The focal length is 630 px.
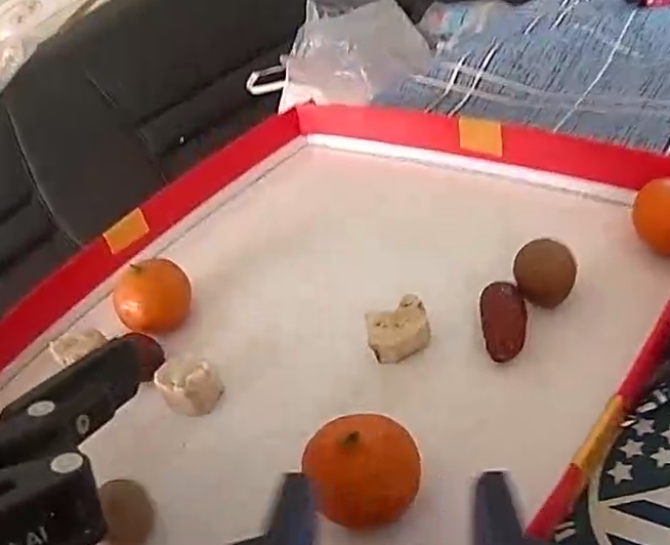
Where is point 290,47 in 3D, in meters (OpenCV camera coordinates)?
(-0.086, -0.414, 1.111)

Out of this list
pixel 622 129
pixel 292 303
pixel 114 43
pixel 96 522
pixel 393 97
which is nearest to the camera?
pixel 96 522

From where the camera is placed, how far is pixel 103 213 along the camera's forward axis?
99.8cm

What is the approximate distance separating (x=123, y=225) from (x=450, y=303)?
179 mm

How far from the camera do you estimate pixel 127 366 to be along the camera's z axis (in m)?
0.17

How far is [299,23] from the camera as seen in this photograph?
3.663 ft

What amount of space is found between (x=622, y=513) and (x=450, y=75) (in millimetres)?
307

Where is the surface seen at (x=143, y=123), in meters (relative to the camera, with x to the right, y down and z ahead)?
(-0.326, -0.257, 1.024)

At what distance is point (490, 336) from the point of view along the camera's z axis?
203 mm

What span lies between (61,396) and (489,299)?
0.14 meters

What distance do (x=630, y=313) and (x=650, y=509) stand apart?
0.242 feet

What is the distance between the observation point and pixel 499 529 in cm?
9.0

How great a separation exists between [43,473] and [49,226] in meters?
0.97

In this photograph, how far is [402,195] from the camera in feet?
1.00

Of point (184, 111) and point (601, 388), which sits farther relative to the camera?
point (184, 111)

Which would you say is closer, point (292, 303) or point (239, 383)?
point (239, 383)

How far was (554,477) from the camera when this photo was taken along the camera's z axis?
163 mm

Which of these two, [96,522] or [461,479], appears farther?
[461,479]

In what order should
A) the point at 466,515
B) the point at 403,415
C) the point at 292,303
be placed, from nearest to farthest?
1. the point at 466,515
2. the point at 403,415
3. the point at 292,303

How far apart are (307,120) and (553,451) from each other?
262 mm

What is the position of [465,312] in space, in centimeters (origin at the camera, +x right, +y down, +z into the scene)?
(4.7, 1.4, 22.7)

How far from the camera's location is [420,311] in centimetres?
21.4

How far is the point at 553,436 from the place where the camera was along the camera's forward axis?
0.17 m
